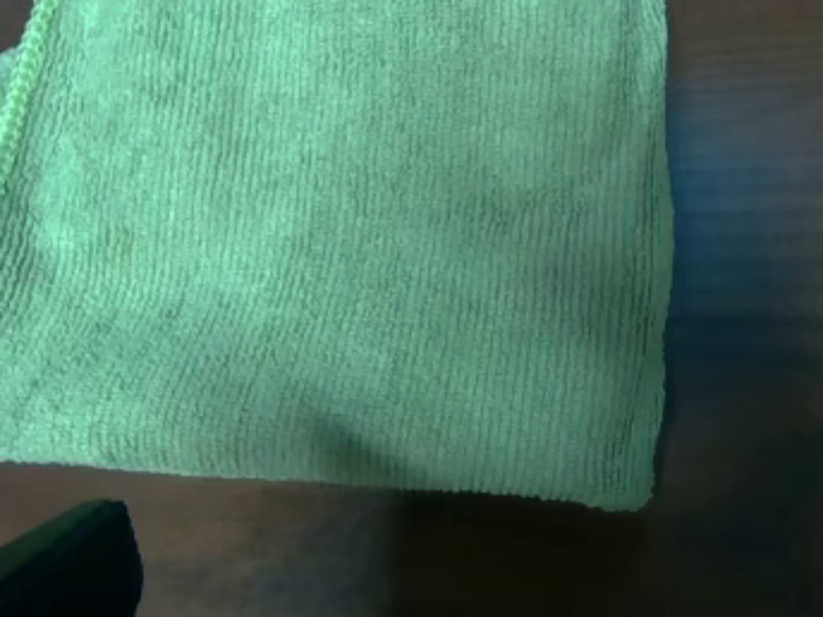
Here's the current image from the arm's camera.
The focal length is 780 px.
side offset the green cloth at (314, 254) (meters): 0.032 to the left
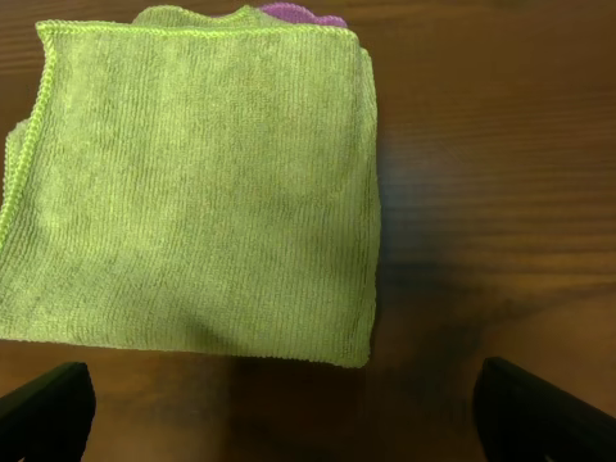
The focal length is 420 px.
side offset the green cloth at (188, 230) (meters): 0.032 to the left
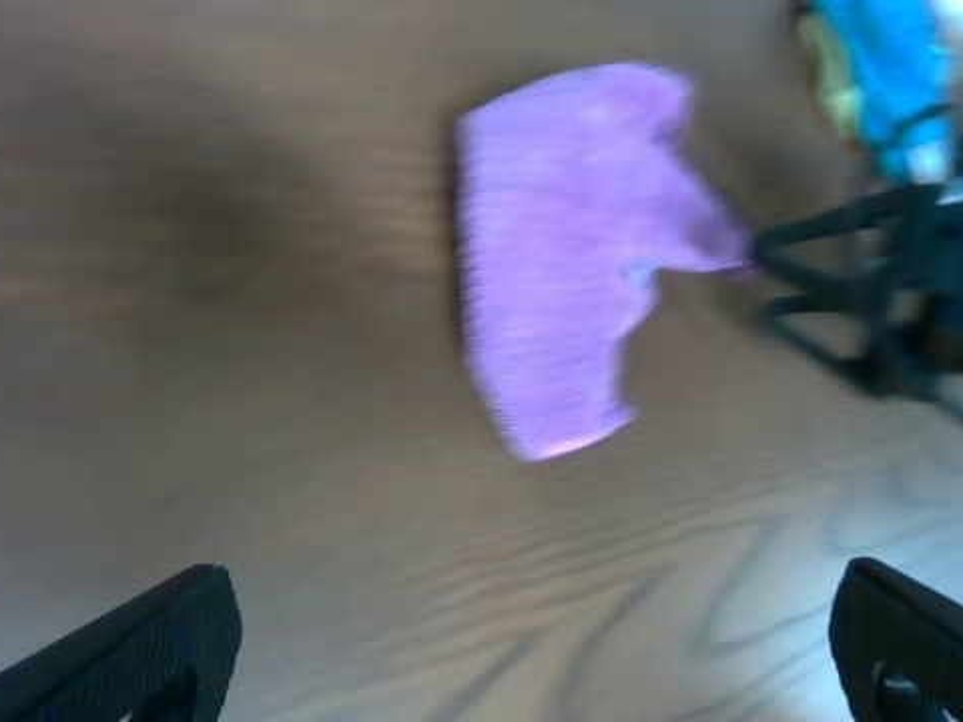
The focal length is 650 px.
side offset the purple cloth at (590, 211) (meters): 0.036 to the right
